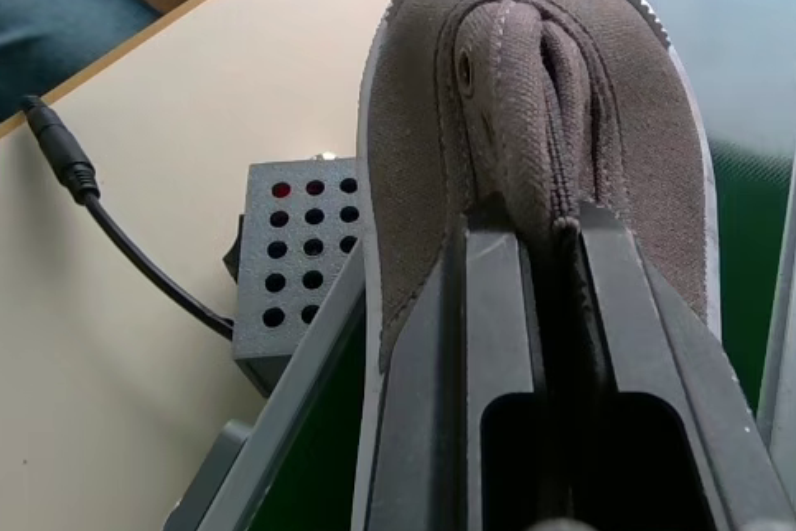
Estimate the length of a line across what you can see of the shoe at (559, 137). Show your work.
Physical size ≈ 6.6 cm
Opposite edges: (358, 159), (700, 122)
Size in the image = √((700 - 358)² + (159 - 122)²) = 344 px
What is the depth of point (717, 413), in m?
0.061
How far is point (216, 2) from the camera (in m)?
0.246
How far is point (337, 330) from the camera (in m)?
0.122
